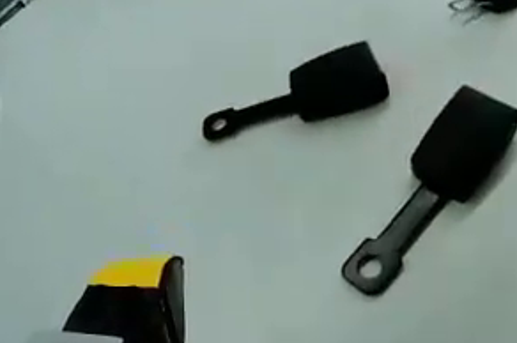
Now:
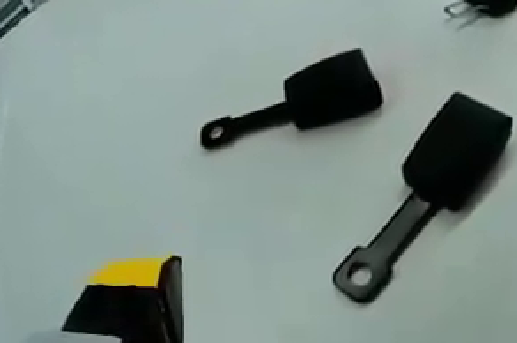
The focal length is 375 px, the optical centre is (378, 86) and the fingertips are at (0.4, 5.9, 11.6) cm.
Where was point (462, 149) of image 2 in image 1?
[470, 141]
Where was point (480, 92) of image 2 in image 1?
[486, 86]
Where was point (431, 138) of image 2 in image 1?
[438, 131]
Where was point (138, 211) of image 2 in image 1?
[138, 204]
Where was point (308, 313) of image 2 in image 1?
[314, 308]
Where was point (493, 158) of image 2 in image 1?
[500, 150]
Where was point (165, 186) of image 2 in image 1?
[166, 179]
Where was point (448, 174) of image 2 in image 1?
[456, 166]
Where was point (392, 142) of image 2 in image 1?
[399, 134]
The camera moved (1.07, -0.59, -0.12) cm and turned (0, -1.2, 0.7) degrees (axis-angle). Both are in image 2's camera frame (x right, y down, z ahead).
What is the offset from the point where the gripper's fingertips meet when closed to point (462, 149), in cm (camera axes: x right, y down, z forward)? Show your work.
Match in image 1: (470, 141)
Lens distortion: small
Corrected for the turn = (470, 141) rotated by (0, 1.2, -0.7) degrees = (479, 140)
Parallax in x = 479 - 462 = 17 px
Pixels from centre = 479 - 378 = 101 px
Depth = (focal length * move right - pixels from centre * move ahead) / parallax = (375 * 1.07 - 101 * (-0.12)) / 17 = (401.25 - (-12.12)) / 17 = 413.37 / 17 = 24.3 cm
Right of the camera ~ 5.6 cm
Down from the camera ~ 4.2 cm
From the fingertips = (right, down, depth) - fingertips = (5.6, 4.2, 24.3) - (0.4, 5.9, 11.6) = (5.2, -1.7, 12.7) cm
Would closing now pinch that exact spot? no
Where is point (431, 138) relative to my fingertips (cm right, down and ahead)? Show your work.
Match in image 1: (438, 131)
Lens distortion: small
Corrected for the turn = (438, 131) rotated by (0, 1.2, -0.7) degrees = (447, 130)
Parallax in x = 447 - 431 = 16 px
Pixels from centre = 447 - 378 = 69 px
Depth = (focal length * move right - pixels from centre * move ahead) / parallax = (375 * 1.07 - 69 * (-0.12)) / 16 = (401.25 - (-8.28)) / 16 = 409.53 / 16 = 25.6 cm
Right of the camera = (x - centre x) * depth / focal length = (431 - 378) * 25.6 / 375 = 3.6 cm
Down from the camera = (y - centre y) * depth / focal length = (138 - 86) * 25.6 / 375 = 3.5 cm
From the fingertips = (right, down, depth) - fingertips = (3.6, 3.5, 25.6) - (0.4, 5.9, 11.6) = (3.2, -2.4, 14.0) cm
Would closing now pinch that exact spot? no
